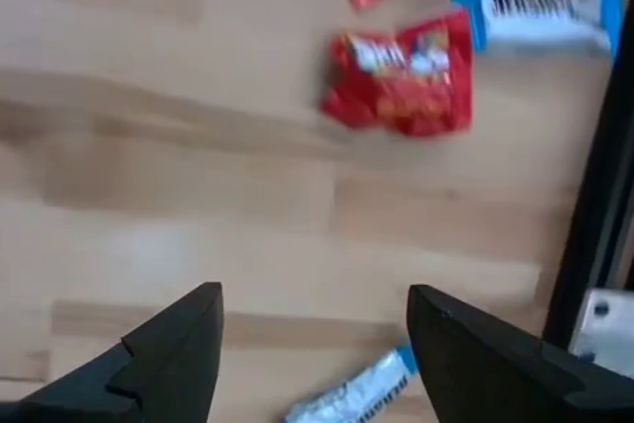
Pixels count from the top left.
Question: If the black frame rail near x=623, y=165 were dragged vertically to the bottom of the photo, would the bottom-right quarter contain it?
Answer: Yes

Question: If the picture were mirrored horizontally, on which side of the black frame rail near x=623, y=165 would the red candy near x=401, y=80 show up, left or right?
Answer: Right

